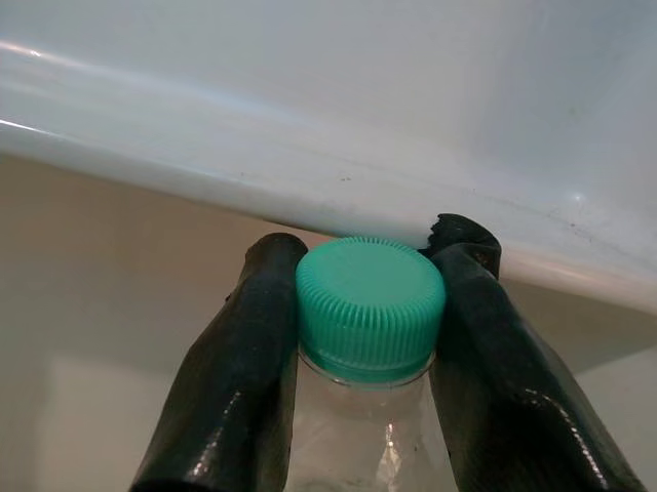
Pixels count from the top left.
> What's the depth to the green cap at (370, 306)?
7.3 cm
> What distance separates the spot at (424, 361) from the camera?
7.6 cm
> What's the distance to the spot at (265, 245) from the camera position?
8.9 cm
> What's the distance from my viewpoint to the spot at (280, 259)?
8.4 cm
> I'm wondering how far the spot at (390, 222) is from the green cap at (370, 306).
3.0 cm
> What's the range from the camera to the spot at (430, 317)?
7.4 cm
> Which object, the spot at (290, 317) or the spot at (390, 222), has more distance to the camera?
the spot at (390, 222)
